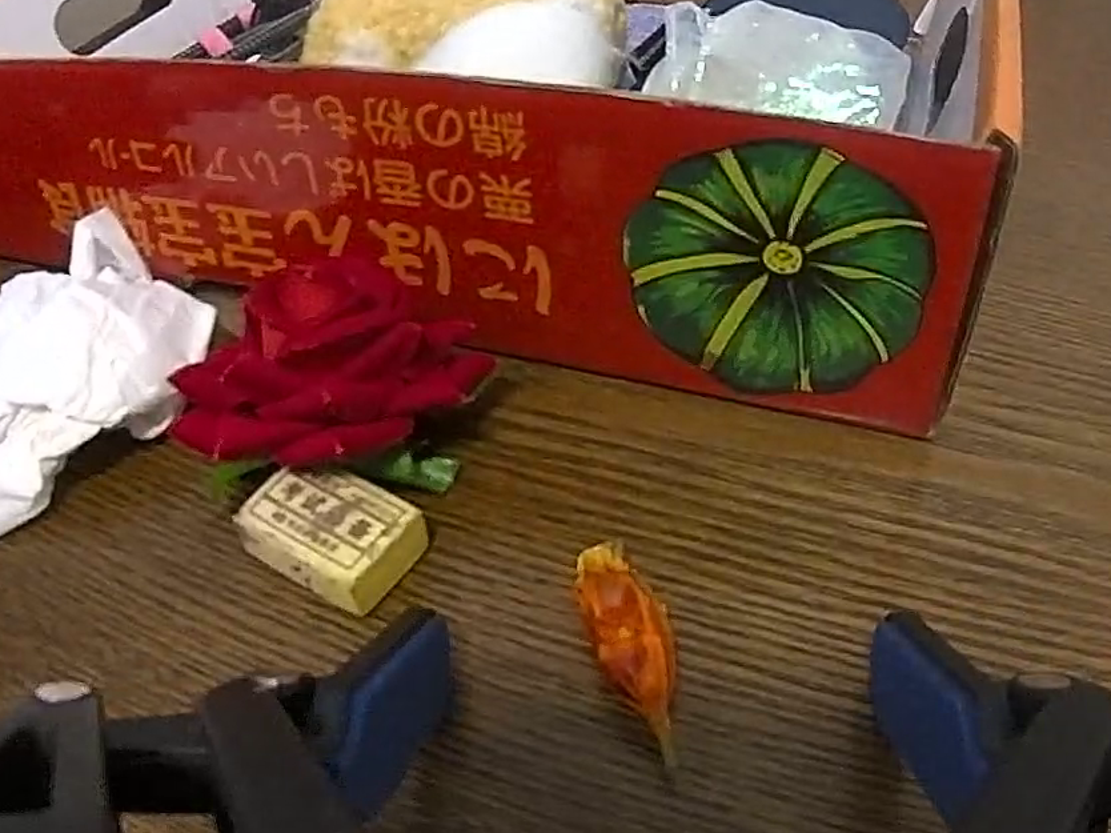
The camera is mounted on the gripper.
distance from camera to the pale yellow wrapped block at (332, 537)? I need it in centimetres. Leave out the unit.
17.3

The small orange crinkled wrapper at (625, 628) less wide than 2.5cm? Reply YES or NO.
YES

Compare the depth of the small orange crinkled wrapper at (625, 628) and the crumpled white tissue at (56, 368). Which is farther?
crumpled white tissue

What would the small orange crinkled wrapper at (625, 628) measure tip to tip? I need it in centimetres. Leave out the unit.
3.8

